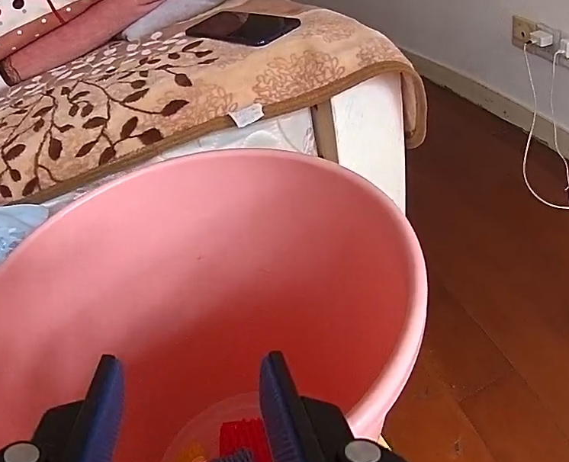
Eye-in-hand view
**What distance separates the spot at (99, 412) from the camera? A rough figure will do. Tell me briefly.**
Roughly 9 cm from the viewpoint.

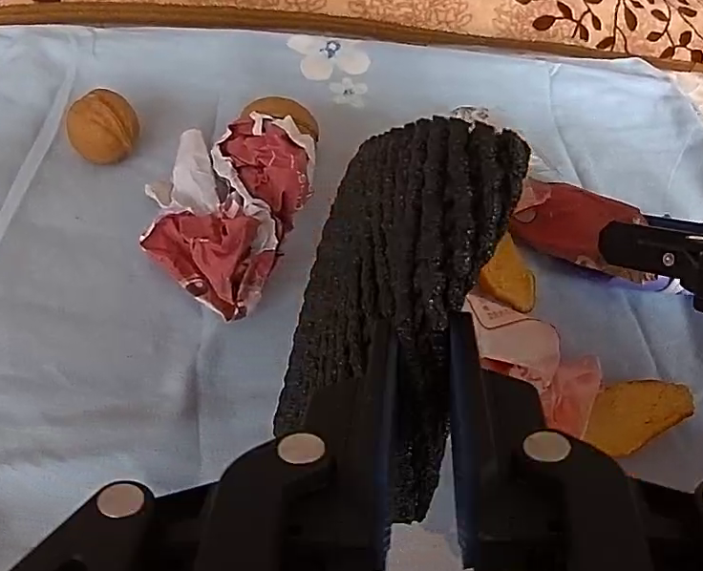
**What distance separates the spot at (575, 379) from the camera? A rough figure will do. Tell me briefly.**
Roughly 19 cm from the viewpoint.

